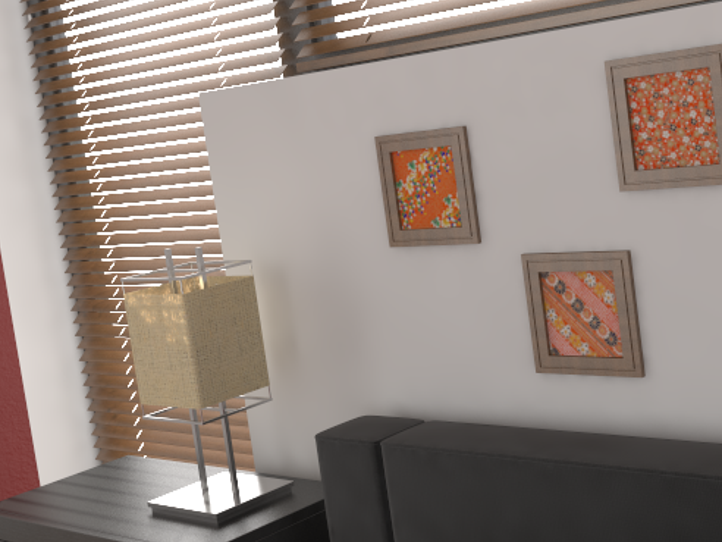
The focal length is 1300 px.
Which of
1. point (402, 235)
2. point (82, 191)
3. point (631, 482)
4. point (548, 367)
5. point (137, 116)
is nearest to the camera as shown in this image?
point (631, 482)

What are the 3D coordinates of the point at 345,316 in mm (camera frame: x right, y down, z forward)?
(-30, 86, 2465)

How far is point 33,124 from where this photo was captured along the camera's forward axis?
11.5ft

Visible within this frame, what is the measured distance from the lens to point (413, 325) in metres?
2.35

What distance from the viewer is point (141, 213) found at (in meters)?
3.26

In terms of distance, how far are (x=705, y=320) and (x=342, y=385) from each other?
79cm

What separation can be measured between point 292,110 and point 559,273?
2.11 feet

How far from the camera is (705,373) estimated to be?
77.9 inches

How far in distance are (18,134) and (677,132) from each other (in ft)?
6.80

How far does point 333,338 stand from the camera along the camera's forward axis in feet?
8.19

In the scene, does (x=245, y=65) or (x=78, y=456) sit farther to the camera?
(x=78, y=456)

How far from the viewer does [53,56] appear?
3.42 m

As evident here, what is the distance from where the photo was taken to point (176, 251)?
10.5 feet

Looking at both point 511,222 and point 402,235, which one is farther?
point 402,235

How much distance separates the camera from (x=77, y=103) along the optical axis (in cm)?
347

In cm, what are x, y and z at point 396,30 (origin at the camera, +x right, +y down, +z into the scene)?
(7, -49, 262)

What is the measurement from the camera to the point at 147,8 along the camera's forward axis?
10.2 ft

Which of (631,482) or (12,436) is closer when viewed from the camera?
(631,482)

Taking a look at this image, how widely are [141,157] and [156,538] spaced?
3.91 feet

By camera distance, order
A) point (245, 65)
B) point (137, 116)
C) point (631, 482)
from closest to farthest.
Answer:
point (631, 482)
point (245, 65)
point (137, 116)

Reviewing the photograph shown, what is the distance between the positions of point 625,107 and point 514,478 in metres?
0.59

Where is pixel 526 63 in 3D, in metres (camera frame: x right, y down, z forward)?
(0.26, -0.33, 2.09)

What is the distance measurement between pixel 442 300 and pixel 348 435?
0.94ft
